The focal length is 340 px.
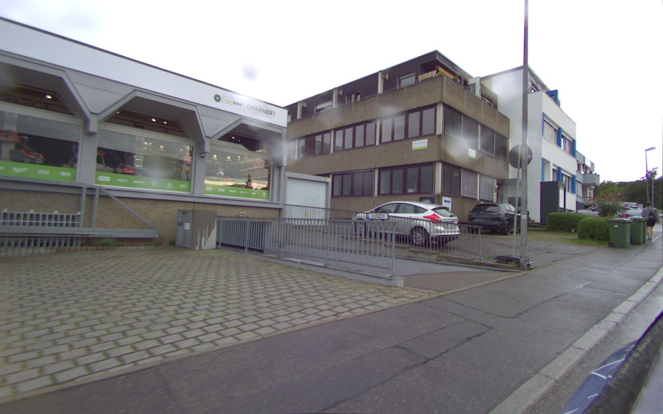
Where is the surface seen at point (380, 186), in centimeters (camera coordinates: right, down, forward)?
(342, -103, 2208)

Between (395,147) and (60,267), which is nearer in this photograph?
(60,267)

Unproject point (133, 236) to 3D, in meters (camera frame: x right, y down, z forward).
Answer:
(-6.52, 1.10, 11.54)

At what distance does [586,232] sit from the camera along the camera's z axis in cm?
1473

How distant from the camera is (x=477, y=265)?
29.4ft

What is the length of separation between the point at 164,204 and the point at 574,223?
21104 mm

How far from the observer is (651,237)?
14957 millimetres

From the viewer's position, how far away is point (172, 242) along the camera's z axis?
12245 mm

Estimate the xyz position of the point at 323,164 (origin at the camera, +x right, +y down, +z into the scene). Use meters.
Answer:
(-0.32, -2.86, 26.01)

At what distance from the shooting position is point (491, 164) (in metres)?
23.4

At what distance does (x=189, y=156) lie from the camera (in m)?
13.9

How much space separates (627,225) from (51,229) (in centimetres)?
1933

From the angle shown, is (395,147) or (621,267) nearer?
(621,267)

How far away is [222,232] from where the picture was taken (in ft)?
38.1

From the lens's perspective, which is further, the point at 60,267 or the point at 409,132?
the point at 409,132

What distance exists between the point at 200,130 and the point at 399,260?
829 cm

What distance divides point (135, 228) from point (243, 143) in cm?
777

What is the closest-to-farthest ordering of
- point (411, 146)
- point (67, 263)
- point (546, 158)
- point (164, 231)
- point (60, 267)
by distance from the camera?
point (60, 267)
point (67, 263)
point (164, 231)
point (411, 146)
point (546, 158)

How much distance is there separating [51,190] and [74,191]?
0.57 meters

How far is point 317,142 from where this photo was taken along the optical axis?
28370mm

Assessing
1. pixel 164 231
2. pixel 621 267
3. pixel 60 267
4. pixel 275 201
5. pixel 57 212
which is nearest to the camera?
pixel 60 267

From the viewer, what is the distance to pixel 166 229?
1242cm

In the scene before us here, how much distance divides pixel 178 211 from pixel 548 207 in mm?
23948
